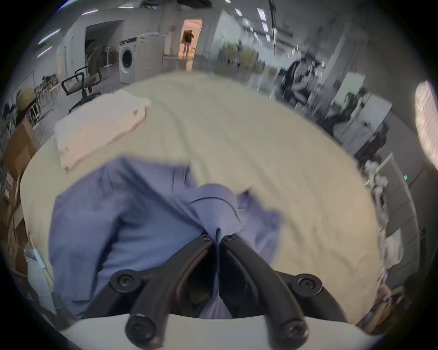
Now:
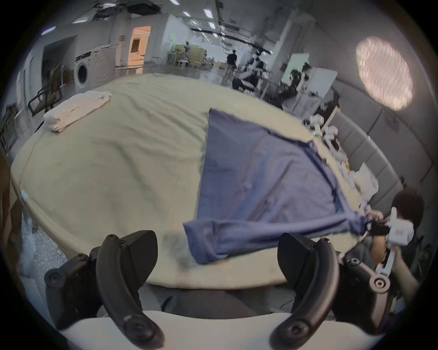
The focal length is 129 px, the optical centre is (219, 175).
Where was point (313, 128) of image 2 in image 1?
[366, 176]
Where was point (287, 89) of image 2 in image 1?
[341, 113]
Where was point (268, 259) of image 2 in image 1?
out of view
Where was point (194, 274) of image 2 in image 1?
out of view
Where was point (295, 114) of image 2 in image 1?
[343, 141]
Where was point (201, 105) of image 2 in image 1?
[278, 155]
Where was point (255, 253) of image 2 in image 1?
out of view
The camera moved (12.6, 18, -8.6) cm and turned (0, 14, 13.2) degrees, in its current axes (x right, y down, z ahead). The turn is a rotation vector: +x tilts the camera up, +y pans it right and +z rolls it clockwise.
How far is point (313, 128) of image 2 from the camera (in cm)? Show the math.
Match in image 1: (366, 176)
Lens distortion: too large to triangulate
Depth by eye ≈ 94.2 cm
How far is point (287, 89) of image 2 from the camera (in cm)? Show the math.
Match in image 1: (341, 113)
Lens distortion: too large to triangulate
Depth by eye ≈ 212.4 cm
